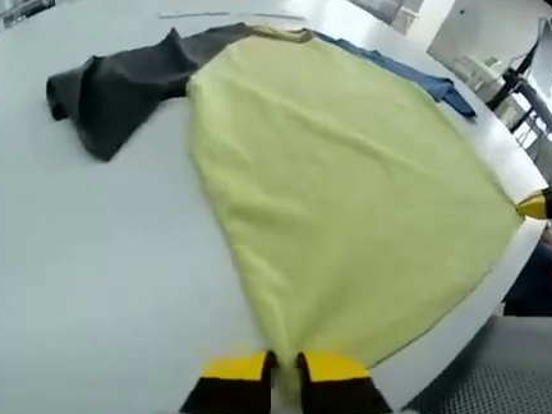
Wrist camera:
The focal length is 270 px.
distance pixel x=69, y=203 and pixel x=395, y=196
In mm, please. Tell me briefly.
The 3D distance between pixel x=69, y=203 and pixel x=395, y=196 comes to 239 millimeters.
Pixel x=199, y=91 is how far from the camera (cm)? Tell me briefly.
The range from the camera to pixel x=199, y=91 is 22.1 centimeters.
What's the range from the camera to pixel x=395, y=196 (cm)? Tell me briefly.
The distance from the camera to pixel x=395, y=196 is 20.2 centimeters.
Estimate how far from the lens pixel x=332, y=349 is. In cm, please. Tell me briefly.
Pixel x=332, y=349 appears at a camera distance of 12.5 centimeters.
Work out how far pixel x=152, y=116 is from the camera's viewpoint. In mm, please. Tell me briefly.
The z-distance from the camera to pixel x=152, y=116 is 198 millimeters.
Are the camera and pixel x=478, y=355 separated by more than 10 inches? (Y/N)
N
